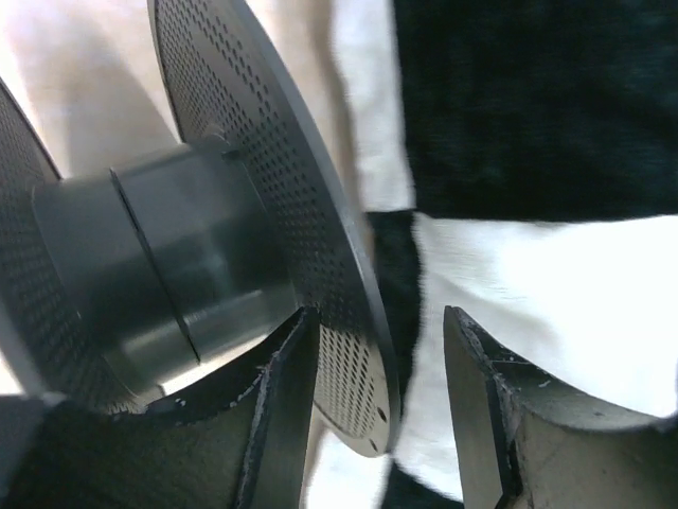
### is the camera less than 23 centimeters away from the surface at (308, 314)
yes

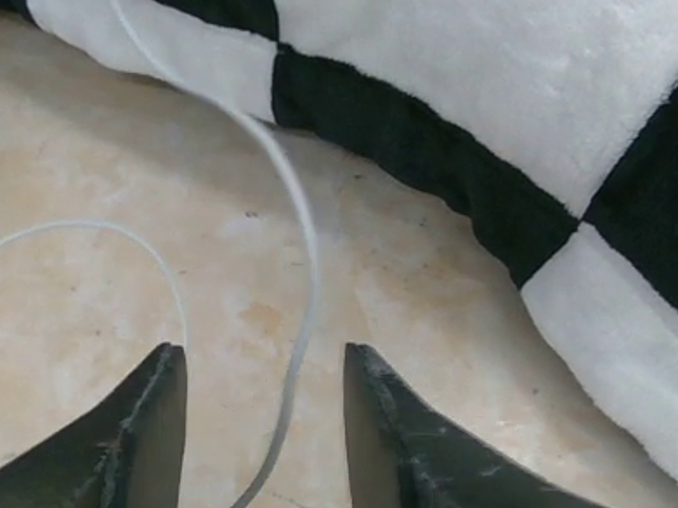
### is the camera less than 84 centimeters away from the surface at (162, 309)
yes

